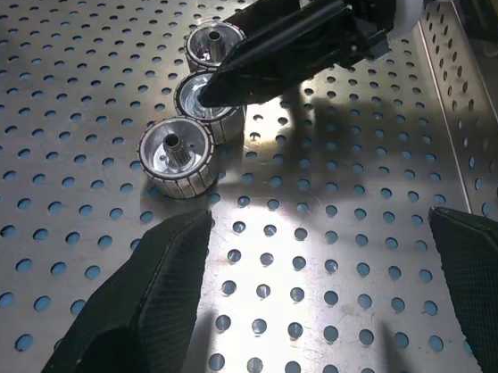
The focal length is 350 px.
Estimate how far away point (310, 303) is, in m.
0.152
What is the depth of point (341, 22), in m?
0.154
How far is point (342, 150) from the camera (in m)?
0.205
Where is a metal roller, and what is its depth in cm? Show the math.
Pixel: (177, 147)
Edges: (166, 119), (191, 196)
Size in the image = sqrt((191 - 166)^2 + (196 - 119)^2) = 81 px
Real size: about 4.0 cm
Depth = focal length * real size / size in the image = 350 * 4.0 / 81 = 17.3 cm
